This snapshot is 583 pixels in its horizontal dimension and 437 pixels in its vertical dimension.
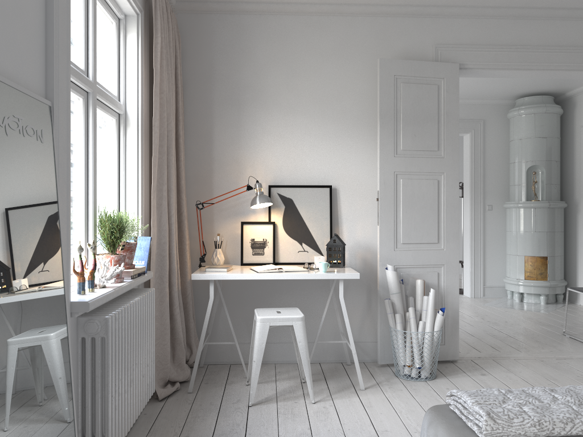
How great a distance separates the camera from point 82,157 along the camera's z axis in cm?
240

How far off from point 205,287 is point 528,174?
4.84 meters

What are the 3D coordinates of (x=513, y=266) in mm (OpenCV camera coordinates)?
(2974, 660, 6755)

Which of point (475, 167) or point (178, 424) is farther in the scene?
point (475, 167)

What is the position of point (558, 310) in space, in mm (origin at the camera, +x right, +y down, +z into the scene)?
(3255, 1144, 6162)

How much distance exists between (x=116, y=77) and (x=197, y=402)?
201 cm

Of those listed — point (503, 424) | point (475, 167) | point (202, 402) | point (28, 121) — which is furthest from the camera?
point (475, 167)

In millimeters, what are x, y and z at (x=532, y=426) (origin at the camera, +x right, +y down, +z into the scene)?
(650, 566, 1361)

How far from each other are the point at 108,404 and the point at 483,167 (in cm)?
627

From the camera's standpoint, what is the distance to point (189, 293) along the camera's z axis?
11.9 feet

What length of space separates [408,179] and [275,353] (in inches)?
67.1

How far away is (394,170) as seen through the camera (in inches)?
152

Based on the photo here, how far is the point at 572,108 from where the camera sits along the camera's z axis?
22.0 ft

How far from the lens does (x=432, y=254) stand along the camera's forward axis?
154 inches

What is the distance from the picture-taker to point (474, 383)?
346 cm

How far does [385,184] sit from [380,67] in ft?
2.92

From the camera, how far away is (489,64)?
401cm

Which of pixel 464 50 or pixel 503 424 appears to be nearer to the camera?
pixel 503 424

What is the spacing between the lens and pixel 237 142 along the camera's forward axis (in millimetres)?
3935

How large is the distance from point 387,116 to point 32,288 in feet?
9.61

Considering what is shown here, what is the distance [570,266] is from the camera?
6760 millimetres

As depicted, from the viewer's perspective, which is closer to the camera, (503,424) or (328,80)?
(503,424)

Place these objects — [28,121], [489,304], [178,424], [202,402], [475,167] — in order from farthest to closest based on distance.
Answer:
[475,167], [489,304], [202,402], [178,424], [28,121]
